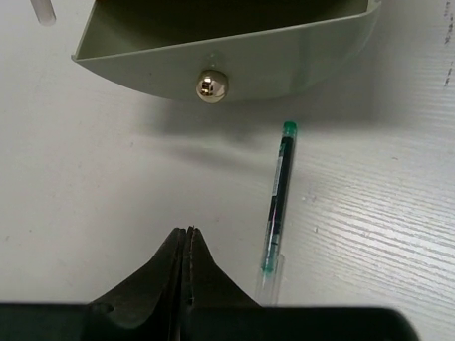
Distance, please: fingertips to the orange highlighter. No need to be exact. About 18 centimetres.
